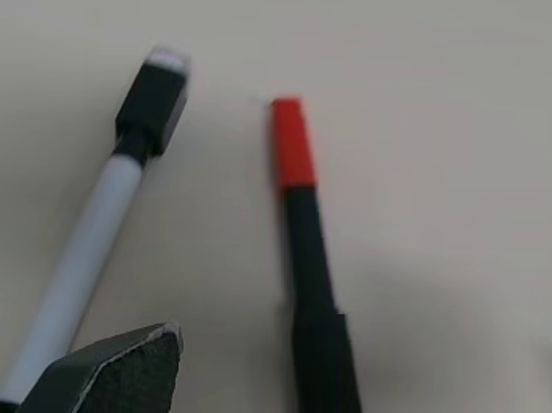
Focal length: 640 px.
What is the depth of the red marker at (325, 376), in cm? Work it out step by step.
Actual size ≈ 1.3 cm
Opposite edges: (295, 381), (353, 373)
Apparent size = √((353 − 295)² + (381 − 373)²) = 59 px
Depth = focal length × actual size ÷ apparent size = 640 × 1.3 ÷ 59 = 14.1 cm
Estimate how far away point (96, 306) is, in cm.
14.8
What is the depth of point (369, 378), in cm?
15.4
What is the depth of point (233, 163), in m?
0.18
